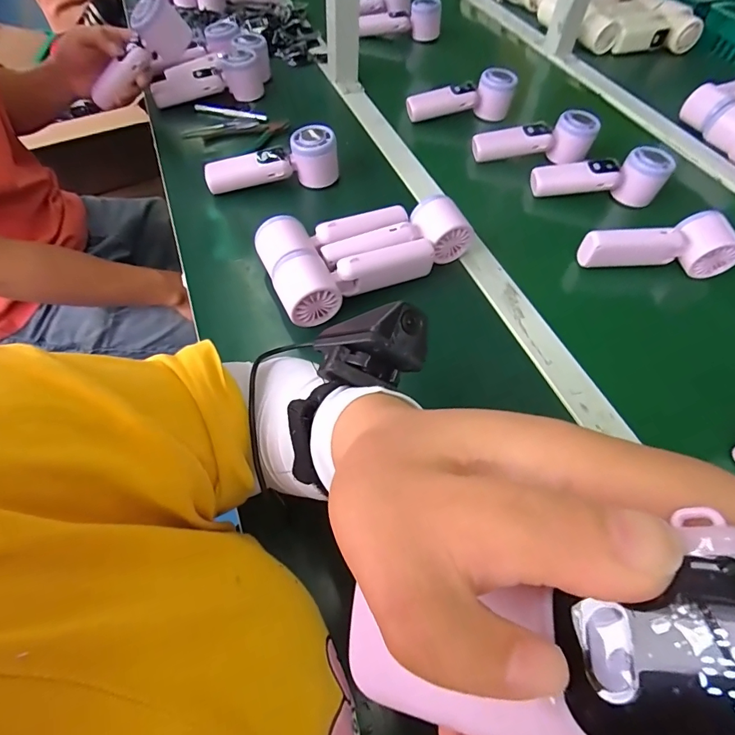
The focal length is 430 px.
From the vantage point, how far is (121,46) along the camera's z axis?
0.59m

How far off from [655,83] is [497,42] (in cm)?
36.6

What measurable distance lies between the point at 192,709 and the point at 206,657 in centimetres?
1.7

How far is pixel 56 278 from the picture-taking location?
575mm

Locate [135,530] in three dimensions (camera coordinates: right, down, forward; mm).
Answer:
(-101, 71, 187)

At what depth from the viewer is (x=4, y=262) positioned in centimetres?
52.8

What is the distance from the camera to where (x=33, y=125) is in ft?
2.29

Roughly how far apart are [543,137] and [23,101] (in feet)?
2.57

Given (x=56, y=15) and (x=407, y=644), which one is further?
(x=56, y=15)

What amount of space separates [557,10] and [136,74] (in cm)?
73.0

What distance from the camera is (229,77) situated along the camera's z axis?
2.174ft

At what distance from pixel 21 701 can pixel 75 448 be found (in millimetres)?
83

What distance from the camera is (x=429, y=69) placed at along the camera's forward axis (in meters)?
1.10

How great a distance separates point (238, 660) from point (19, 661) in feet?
0.27

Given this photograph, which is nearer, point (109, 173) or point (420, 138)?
point (420, 138)

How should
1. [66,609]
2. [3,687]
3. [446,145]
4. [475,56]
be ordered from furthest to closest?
[475,56] → [446,145] → [66,609] → [3,687]

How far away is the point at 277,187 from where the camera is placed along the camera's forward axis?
56.1 centimetres

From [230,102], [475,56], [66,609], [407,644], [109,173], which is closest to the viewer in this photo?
[407,644]

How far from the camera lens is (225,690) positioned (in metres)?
0.18

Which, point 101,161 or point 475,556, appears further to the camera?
point 101,161

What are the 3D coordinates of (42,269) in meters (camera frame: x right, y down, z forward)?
(-0.428, -0.130, 0.564)

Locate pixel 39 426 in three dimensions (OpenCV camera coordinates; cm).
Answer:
(-13.0, 2.3, 17.0)

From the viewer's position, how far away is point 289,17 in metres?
0.82
